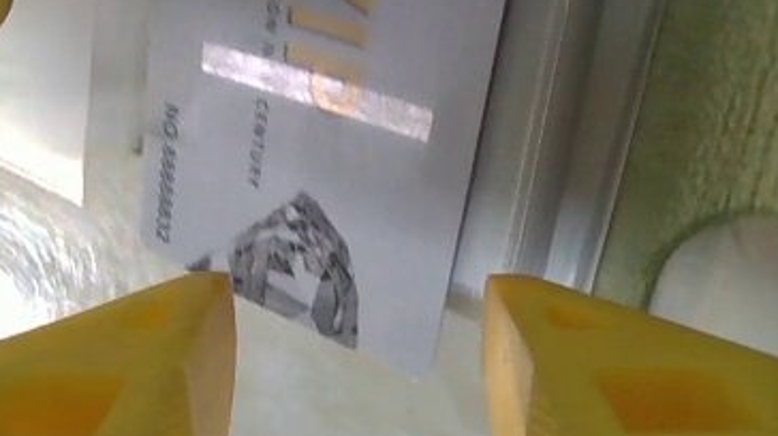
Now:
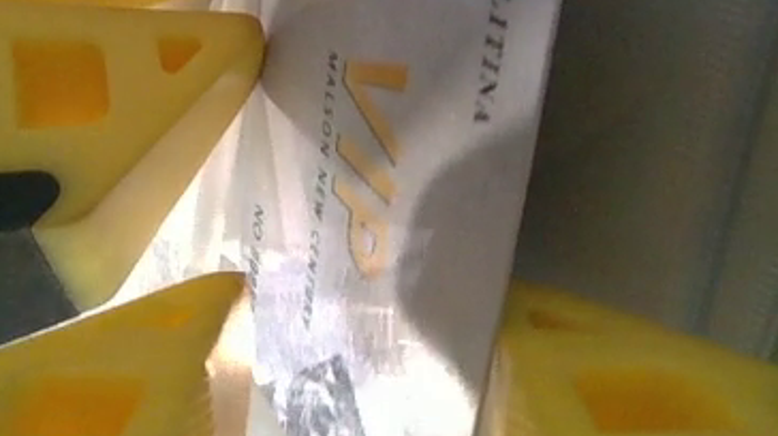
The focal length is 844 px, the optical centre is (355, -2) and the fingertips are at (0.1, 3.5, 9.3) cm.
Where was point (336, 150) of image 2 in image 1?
[287, 22]
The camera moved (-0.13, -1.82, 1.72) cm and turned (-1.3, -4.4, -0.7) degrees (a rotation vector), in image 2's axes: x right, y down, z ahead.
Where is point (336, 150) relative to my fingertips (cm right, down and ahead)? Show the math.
Same point in image 1: (287, 22)
Lens distortion: small
With the camera's turn undone = (287, 22) rotated by (1.3, 4.4, 0.7) degrees = (352, 2)
Disparity in y = 2 - 150 = -148 px
Pixels from centre = 2 - (-2) = 4 px
Depth = (focal length × move down - pixels from centre × move ahead) / disparity = (844 × (-1.82) - 4 × 1.72) / (-148) = (-1536.08 - 6.88) / (-148) = -1542.96 / (-148) = 10.4 cm
Right of the camera = (x - centre x) × depth / focal length = (336 - 355) × 10.4 / 844 = -0.2 cm
Down from the camera = (y - centre y) × depth / focal length = (150 - (-2)) × 10.4 / 844 = 1.9 cm
Offset = (right, down, depth) - fingertips = (-0.2, 1.9, 10.4) - (0.1, 3.5, 9.3) = (-0.3, -1.6, 1.1) cm
Between the fingers? no
